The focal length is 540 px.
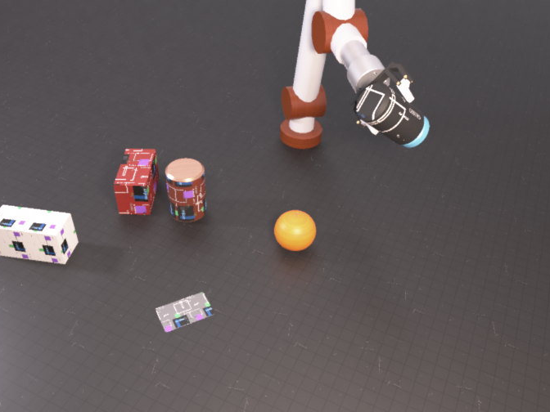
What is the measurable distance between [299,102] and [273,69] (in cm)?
42.6

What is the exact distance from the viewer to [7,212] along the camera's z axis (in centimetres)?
98.0

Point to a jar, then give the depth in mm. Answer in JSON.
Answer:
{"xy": [392, 115], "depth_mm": 807}

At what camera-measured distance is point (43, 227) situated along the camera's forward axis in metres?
0.95

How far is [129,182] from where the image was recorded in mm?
1052

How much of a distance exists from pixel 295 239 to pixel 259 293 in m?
0.12

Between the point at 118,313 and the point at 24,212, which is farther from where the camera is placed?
the point at 24,212

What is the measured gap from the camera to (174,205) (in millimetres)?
1059

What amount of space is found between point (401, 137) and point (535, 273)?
416 mm

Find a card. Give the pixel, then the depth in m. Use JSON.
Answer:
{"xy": [184, 311], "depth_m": 0.916}

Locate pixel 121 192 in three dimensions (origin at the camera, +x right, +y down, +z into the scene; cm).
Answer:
(-29.9, -2.6, 105.9)

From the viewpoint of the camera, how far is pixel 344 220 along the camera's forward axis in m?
1.11

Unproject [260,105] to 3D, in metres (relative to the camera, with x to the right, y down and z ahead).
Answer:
(-0.038, -0.271, 1.446)

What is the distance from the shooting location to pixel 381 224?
43.45 inches

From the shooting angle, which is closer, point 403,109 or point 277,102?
point 403,109

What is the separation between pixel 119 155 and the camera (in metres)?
1.25

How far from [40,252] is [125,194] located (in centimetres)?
18.6

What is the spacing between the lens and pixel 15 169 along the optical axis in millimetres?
1191

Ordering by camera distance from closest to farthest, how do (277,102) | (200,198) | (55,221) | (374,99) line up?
1. (374,99)
2. (55,221)
3. (200,198)
4. (277,102)

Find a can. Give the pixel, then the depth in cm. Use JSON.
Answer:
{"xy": [186, 190], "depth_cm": 102.7}

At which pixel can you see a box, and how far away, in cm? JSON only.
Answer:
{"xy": [33, 234], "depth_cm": 94.7}
